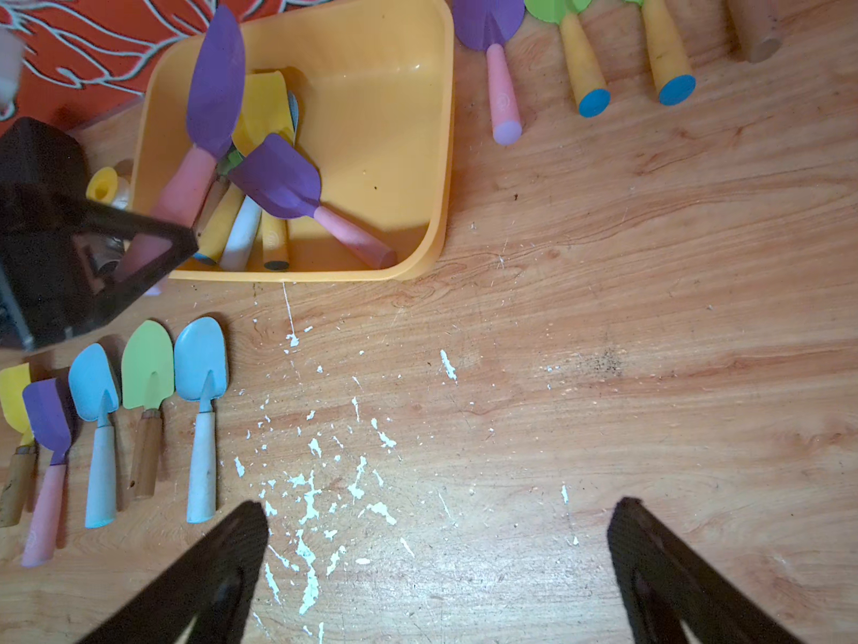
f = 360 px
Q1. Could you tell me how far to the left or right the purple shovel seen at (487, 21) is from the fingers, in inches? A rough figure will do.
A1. right by 2

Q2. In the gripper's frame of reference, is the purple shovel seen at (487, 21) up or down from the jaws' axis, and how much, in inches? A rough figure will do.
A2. up by 7

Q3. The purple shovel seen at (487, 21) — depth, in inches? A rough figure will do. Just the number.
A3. 14

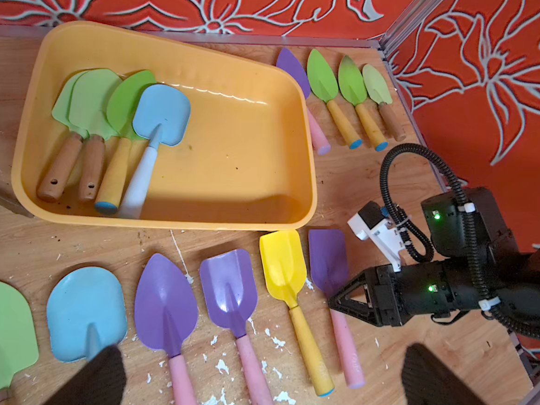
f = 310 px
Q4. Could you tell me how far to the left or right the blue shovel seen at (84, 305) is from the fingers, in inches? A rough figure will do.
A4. left by 8

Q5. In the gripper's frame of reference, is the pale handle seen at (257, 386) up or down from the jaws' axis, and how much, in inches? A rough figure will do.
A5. down by 11

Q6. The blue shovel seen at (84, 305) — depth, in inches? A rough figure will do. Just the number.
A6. 13

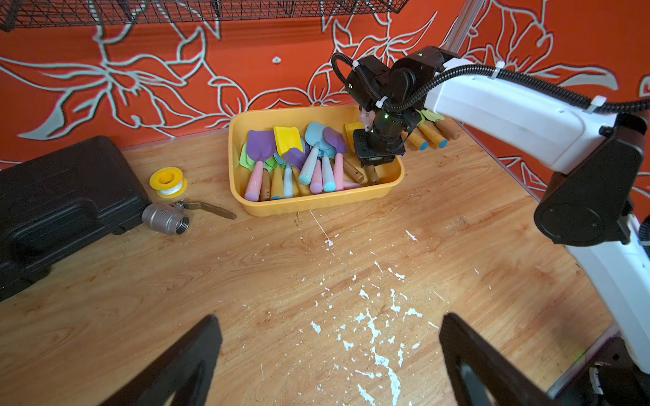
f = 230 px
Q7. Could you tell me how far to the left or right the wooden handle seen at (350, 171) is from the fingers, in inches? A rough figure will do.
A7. right by 2

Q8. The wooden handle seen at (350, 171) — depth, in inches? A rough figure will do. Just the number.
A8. 21

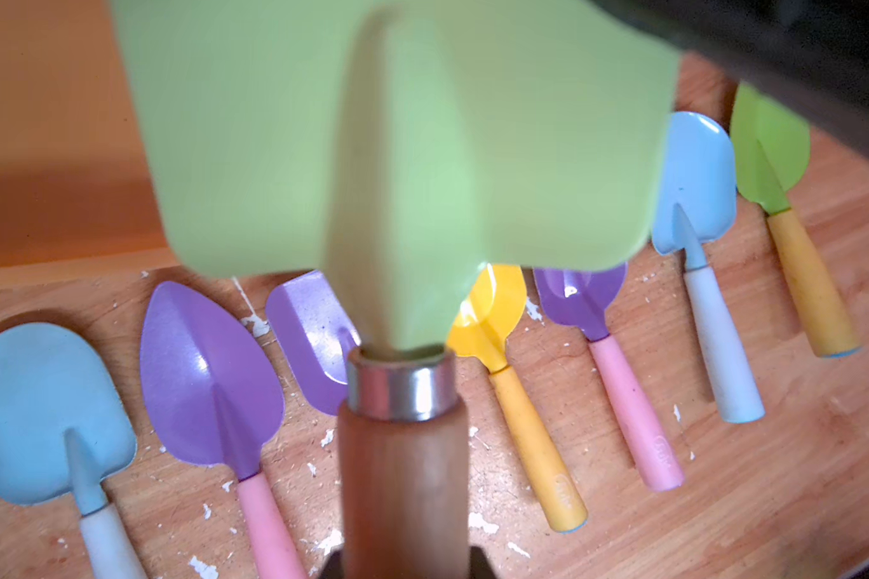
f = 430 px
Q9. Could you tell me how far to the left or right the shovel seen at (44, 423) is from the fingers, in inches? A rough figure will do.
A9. left by 7

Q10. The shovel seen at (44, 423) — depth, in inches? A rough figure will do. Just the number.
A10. 9

